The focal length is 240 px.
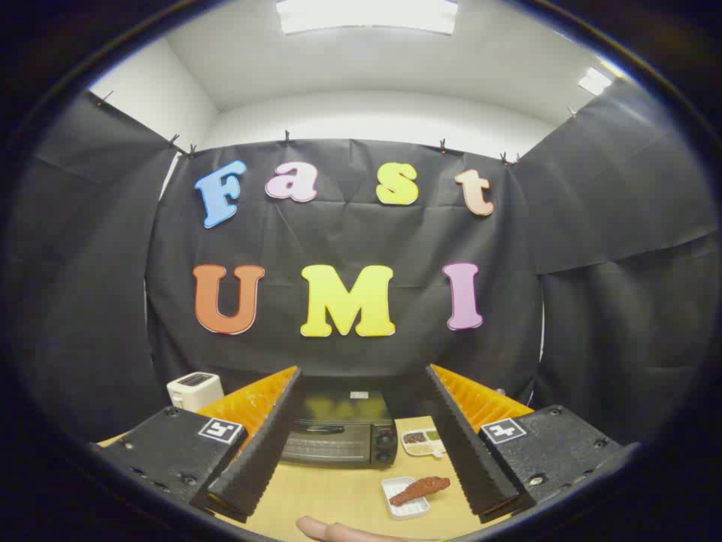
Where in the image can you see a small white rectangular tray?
(398, 506)

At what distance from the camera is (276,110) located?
51.48 inches

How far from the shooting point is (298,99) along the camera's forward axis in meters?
1.342

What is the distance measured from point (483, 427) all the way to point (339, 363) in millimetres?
818

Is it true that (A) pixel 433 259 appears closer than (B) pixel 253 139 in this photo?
Yes

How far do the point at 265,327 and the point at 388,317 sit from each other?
0.458 m

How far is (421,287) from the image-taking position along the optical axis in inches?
35.51

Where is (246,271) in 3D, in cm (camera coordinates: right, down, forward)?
(-44.6, 0.0, 86.7)

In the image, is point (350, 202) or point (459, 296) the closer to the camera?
point (459, 296)

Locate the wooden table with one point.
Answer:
(337, 497)

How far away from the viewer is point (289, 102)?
133.1 centimetres

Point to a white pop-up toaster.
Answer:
[195, 390]

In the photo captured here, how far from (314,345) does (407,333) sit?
340 millimetres

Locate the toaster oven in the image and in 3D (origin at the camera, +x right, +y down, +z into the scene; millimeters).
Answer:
(339, 433), at (-47, 379, 384)

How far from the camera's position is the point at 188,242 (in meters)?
0.853

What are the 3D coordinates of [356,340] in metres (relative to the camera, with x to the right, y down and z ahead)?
(-0.016, 0.286, 0.839)

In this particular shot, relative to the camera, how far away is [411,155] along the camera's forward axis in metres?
1.060

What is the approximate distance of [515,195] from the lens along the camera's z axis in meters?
0.976

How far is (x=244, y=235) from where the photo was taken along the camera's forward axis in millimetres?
900

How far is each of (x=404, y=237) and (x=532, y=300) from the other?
0.650m
